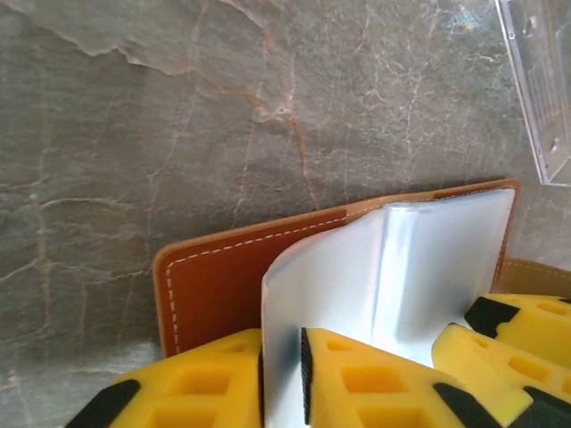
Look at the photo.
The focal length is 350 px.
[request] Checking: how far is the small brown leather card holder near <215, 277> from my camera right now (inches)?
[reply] Looks like 3.5 in.
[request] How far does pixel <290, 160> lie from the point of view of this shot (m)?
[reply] It's 0.100 m away.
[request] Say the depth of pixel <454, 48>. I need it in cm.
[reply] Its depth is about 11.8 cm.
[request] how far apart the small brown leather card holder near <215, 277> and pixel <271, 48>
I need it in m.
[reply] 0.060 m or so.
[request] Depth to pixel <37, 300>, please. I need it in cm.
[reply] Roughly 7.9 cm from the viewpoint.
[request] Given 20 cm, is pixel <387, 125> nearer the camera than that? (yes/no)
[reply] yes
